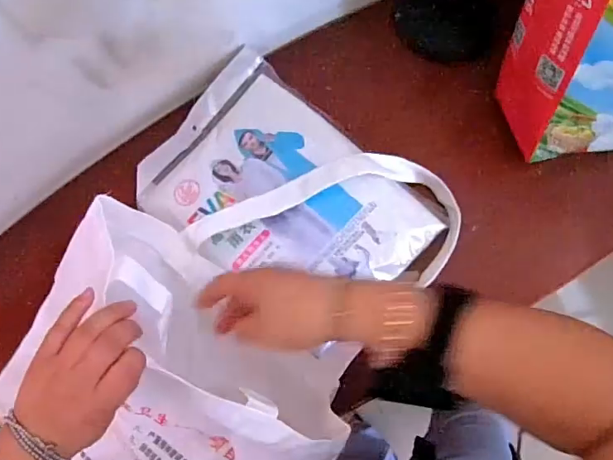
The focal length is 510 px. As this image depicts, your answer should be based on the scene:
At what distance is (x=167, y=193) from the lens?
500mm

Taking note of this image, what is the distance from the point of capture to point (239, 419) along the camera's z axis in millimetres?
344

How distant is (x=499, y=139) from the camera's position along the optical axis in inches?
19.74

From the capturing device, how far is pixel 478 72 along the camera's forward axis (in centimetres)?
53.7

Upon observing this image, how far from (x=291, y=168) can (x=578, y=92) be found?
268 mm

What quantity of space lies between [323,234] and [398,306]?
0.157m

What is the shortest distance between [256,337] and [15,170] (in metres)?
0.320

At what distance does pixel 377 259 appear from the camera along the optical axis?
455mm

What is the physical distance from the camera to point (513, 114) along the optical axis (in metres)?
0.453

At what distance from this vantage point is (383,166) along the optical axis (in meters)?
0.471

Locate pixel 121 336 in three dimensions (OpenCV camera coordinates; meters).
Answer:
(-0.126, 0.070, 0.325)

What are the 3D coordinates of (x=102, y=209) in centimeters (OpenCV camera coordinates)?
(-17.0, -2.1, 40.4)

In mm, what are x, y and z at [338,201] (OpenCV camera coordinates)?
(29, -26, 464)

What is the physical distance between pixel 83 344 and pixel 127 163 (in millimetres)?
339

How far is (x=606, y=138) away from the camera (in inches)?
15.96

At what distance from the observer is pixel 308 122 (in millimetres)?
487
